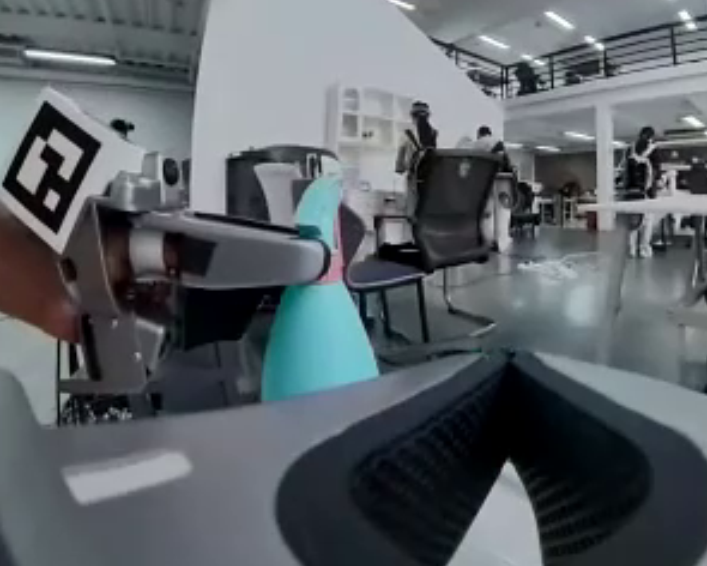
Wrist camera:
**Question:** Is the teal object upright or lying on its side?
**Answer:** The teal object is upright.

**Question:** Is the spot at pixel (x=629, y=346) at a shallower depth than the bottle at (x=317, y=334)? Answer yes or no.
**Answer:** no

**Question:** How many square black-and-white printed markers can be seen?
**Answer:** Just one

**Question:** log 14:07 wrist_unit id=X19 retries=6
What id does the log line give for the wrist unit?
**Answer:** The log line gives the wrist unit's id as X19.

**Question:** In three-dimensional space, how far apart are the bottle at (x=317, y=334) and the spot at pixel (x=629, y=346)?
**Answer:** Estimated: 1.84m.

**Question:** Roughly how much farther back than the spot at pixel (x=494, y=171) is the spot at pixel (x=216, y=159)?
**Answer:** Around 0.93m deeper.

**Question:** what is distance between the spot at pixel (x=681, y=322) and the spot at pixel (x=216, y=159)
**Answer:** I'd say 2.85m.

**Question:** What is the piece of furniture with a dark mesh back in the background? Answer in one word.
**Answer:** Chair

